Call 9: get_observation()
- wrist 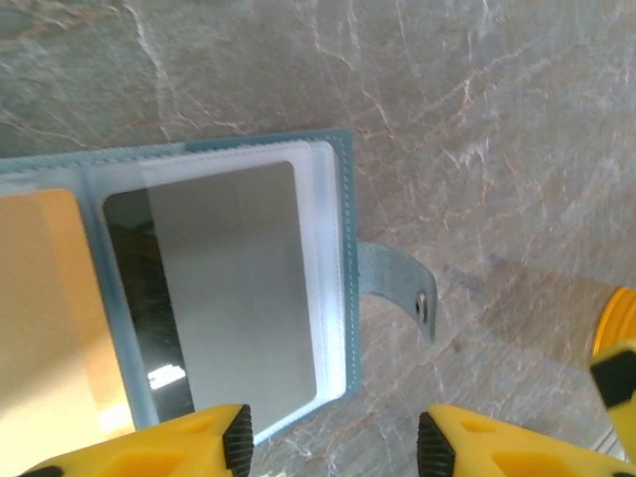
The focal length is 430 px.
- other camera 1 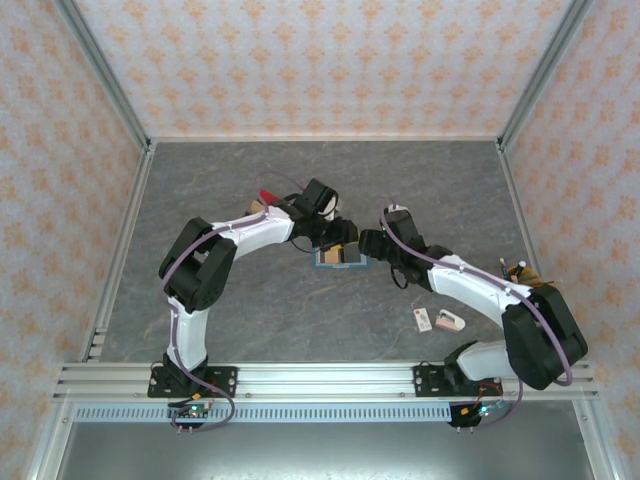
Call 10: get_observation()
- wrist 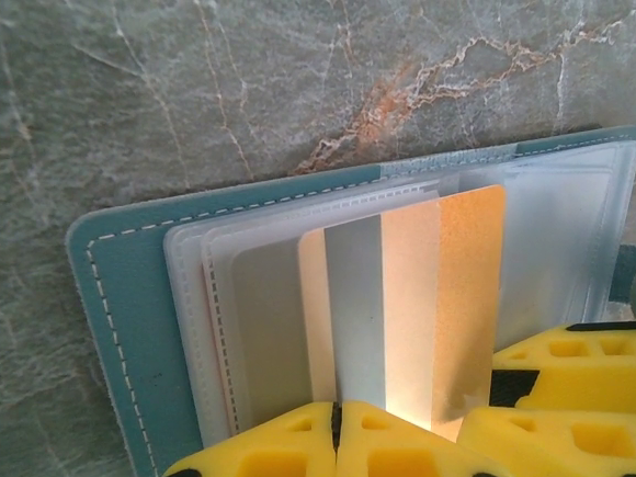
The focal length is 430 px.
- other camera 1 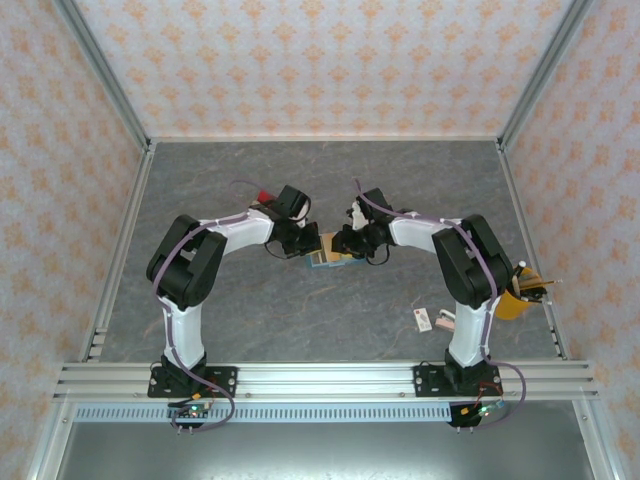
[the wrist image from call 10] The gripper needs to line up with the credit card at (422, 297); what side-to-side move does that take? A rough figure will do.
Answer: right: 2 cm
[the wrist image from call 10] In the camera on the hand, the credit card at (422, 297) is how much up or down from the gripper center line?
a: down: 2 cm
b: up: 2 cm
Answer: b: up: 2 cm
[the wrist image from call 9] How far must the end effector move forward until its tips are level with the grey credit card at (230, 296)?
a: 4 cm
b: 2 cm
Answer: a: 4 cm
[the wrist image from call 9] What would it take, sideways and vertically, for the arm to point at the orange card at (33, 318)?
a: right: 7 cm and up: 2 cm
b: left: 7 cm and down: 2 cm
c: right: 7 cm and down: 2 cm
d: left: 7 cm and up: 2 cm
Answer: d: left: 7 cm and up: 2 cm
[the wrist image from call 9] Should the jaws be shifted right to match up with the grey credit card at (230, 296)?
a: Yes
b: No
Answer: b: No
